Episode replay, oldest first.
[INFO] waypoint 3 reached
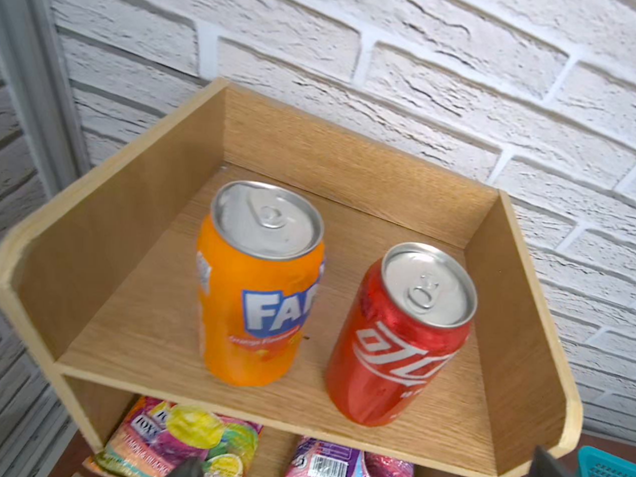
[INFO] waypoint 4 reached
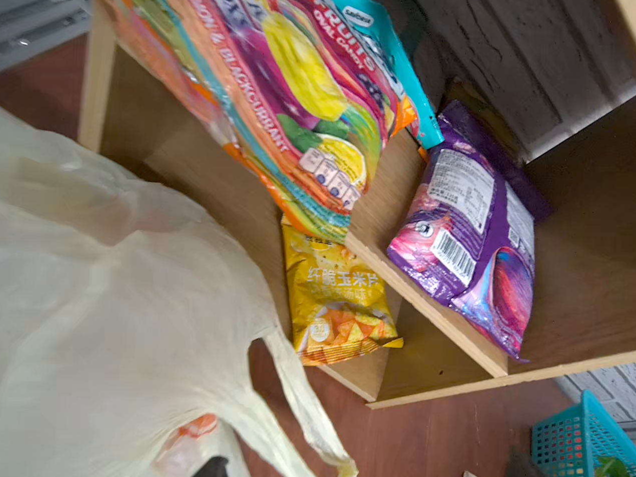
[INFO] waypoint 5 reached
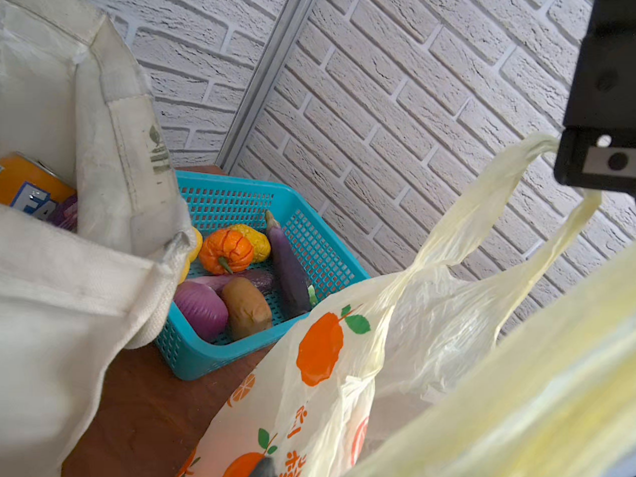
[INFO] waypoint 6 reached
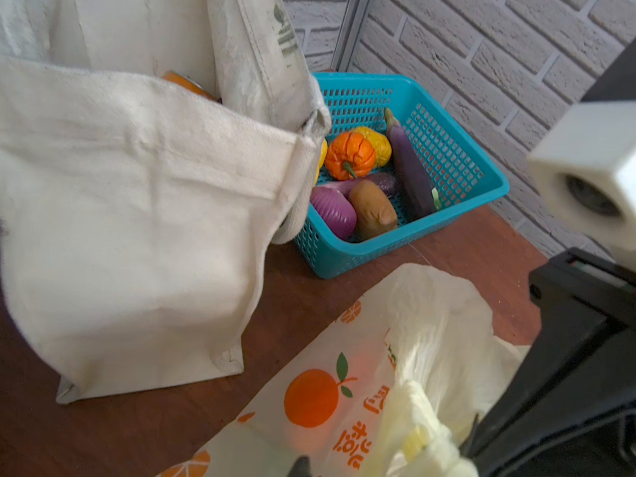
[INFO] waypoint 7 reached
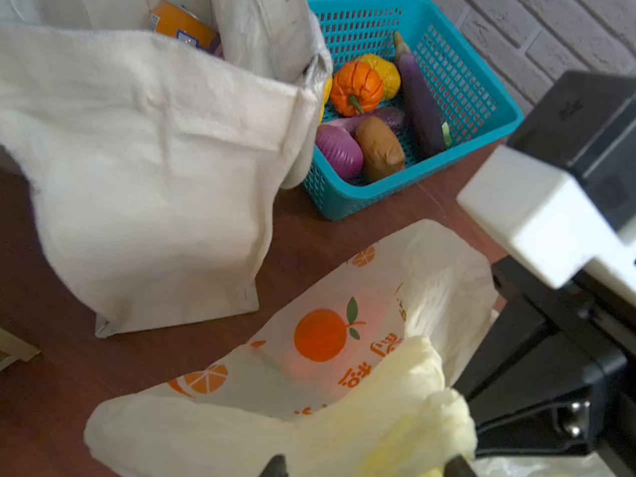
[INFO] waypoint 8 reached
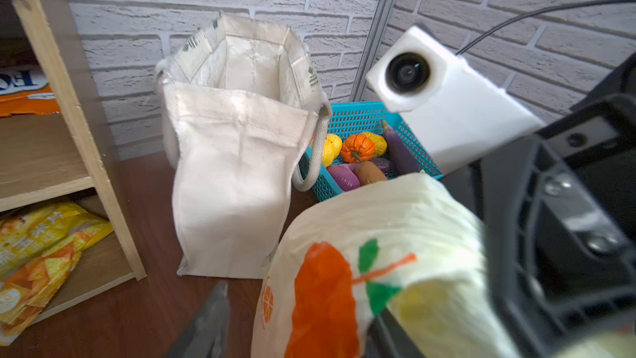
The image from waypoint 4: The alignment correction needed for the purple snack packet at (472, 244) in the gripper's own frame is seven centimetres to the right and zero centimetres up.
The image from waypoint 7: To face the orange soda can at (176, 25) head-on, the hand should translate seventeen centimetres to the left and fourteen centimetres up.
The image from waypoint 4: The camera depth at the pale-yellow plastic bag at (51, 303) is thirteen centimetres.
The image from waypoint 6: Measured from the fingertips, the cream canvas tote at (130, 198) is fifteen centimetres away.
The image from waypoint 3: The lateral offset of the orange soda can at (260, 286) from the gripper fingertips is five centimetres to the left.
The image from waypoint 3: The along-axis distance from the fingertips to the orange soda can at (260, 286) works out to eight centimetres.
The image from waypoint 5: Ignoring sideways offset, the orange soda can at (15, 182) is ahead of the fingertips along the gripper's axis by twenty-four centimetres.
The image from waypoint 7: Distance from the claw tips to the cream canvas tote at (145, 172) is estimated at seventeen centimetres.
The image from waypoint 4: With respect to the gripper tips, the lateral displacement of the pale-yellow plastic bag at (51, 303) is twelve centimetres to the left.
